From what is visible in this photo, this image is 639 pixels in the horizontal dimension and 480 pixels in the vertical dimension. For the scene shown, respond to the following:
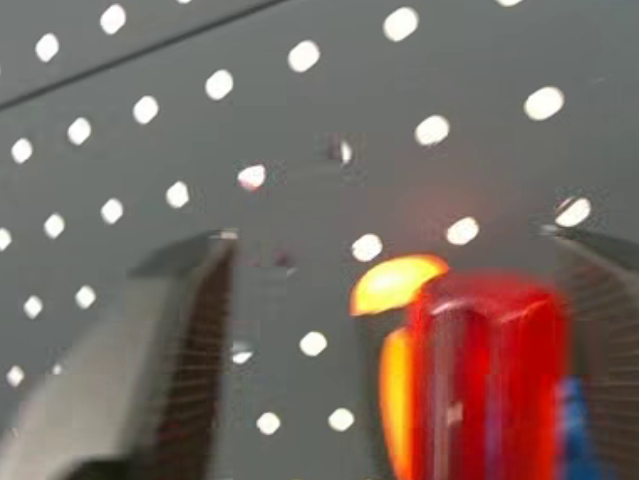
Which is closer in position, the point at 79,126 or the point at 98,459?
the point at 98,459

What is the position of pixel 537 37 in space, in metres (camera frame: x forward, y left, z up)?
(0.132, -0.045, 0.041)

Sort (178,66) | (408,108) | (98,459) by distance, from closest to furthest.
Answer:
(98,459) < (408,108) < (178,66)

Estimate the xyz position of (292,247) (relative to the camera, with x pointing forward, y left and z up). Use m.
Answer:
(0.176, 0.007, -0.002)

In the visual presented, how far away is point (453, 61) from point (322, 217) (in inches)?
2.04

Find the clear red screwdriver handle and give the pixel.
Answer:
(483, 422)

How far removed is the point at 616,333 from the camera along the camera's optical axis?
81 millimetres

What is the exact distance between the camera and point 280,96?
6.35 inches

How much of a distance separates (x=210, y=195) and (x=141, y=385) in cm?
12.0

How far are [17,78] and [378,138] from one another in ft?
0.370

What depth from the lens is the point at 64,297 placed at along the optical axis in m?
0.222

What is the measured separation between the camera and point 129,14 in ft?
0.558

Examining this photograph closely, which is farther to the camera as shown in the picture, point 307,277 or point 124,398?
point 307,277

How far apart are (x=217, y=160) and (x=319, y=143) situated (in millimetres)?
31

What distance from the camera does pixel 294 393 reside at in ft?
0.627

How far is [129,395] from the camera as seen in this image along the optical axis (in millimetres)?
64

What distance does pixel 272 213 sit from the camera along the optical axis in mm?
175

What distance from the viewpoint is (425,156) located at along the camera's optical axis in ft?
0.499
